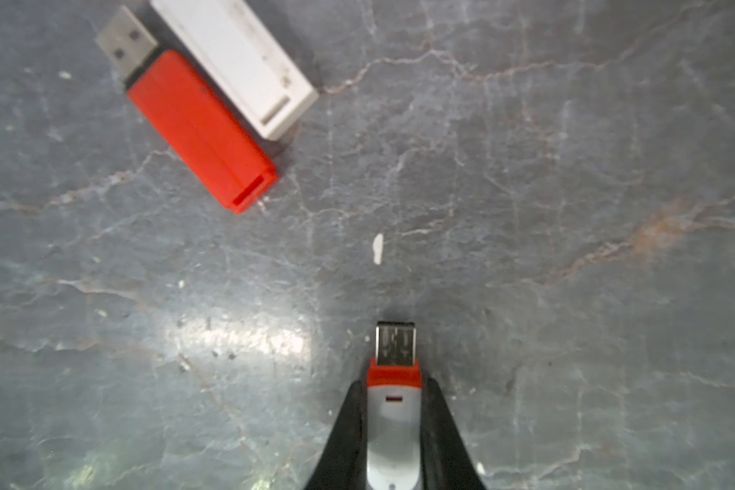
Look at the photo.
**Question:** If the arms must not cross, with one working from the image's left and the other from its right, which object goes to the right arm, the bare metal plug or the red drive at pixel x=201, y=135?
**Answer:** the bare metal plug

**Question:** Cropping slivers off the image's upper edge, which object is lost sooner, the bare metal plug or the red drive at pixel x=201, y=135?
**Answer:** the red drive

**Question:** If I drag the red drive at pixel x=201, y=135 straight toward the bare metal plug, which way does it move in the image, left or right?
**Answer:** right

